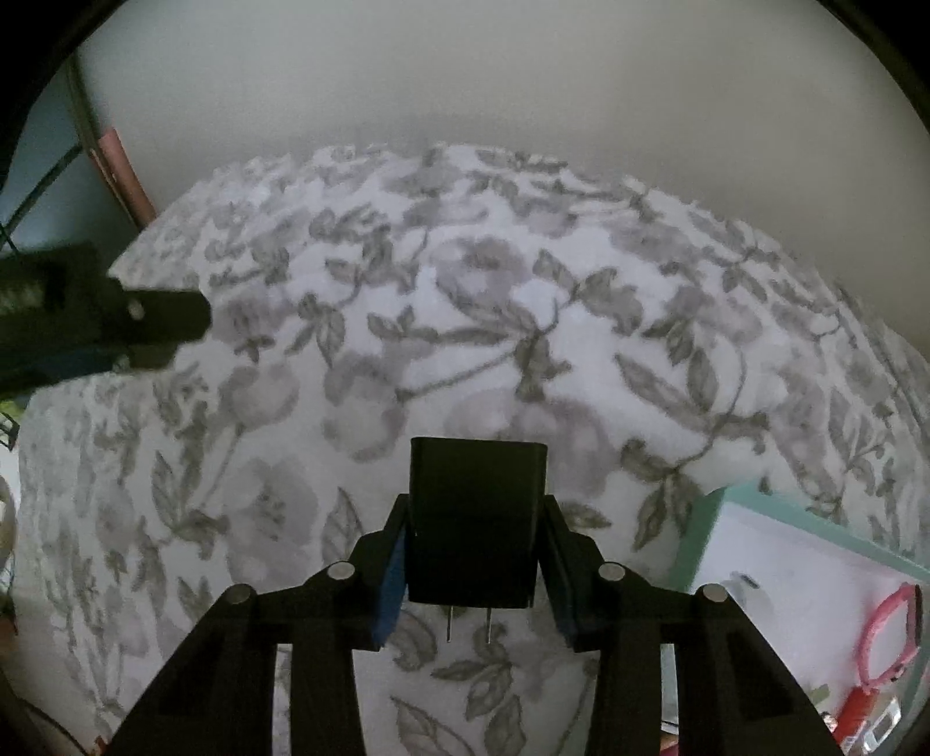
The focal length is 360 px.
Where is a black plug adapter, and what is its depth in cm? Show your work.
Location: (476, 494)
Opposite edges: (408, 520), (536, 527)
Size in pixels = √((536 - 408)² + (527 - 520)²) = 128 px
True size ≈ 3.7 cm
Distance = focal length × true size / size in pixels = 360 × 3.7 / 128 = 10.4 cm
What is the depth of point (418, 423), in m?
0.166
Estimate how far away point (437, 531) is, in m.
0.099
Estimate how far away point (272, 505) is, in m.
0.153
